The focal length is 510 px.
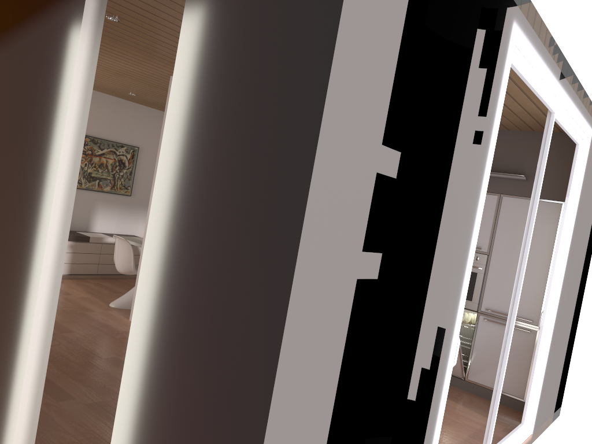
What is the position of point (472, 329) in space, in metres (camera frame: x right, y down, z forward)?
(1.83, 1.12, 5.34)

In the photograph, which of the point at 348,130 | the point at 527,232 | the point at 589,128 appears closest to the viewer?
the point at 348,130

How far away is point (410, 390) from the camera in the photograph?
86.6 inches

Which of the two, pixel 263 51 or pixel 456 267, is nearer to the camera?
pixel 263 51

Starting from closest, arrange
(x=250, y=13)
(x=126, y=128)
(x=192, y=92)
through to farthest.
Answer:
(x=250, y=13) → (x=192, y=92) → (x=126, y=128)

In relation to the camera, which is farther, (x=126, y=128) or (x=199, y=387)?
(x=126, y=128)

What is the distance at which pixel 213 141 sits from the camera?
1685mm

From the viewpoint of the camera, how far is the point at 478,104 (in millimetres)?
2270

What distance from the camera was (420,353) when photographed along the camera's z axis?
222 cm

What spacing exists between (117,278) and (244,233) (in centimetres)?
668

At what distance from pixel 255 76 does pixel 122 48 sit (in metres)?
3.60

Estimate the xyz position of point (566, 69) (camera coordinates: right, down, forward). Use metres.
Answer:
(1.75, -0.99, 3.32)

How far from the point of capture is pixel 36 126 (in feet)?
8.09

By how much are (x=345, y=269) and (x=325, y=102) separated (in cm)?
53

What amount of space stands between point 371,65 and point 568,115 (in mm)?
2718

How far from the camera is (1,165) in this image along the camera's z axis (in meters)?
2.68

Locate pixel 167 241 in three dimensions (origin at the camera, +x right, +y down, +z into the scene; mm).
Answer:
(-448, 68, 1787)

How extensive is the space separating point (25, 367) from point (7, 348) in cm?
21

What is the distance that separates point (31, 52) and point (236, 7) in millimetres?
1457

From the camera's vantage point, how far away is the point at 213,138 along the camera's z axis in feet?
5.53

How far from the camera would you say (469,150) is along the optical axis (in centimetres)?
228

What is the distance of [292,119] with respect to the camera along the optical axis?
1.48 m
